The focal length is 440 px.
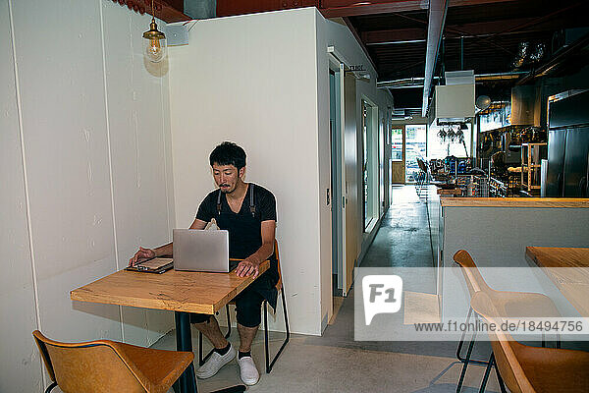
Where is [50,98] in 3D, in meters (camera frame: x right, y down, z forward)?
(-1.37, -0.55, 2.49)

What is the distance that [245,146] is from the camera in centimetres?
351

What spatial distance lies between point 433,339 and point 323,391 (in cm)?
111

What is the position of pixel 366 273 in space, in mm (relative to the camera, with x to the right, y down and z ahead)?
(853, 911, 5234)

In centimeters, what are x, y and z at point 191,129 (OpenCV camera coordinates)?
(-84, -55, 361)

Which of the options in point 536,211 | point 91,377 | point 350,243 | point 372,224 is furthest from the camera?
point 372,224

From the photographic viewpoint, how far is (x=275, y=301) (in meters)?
2.92

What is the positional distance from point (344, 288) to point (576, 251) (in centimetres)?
218

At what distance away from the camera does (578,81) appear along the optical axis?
6344mm

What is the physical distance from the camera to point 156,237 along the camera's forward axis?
11.4 ft

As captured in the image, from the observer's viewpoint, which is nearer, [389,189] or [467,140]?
[389,189]

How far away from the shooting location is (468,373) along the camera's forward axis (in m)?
2.82

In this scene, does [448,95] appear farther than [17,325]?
Yes

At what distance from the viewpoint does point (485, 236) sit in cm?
333

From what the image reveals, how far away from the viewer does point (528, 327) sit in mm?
2492

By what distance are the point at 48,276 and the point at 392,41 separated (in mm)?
5458

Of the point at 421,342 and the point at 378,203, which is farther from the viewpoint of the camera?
the point at 378,203

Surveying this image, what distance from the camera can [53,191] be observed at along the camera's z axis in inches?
98.4

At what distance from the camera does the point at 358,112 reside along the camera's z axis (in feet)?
17.6

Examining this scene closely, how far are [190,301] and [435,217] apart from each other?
454 cm

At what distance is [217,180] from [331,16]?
1.74 meters

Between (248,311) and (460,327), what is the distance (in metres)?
1.77

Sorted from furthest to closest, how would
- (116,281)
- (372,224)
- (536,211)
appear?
(372,224) > (536,211) > (116,281)
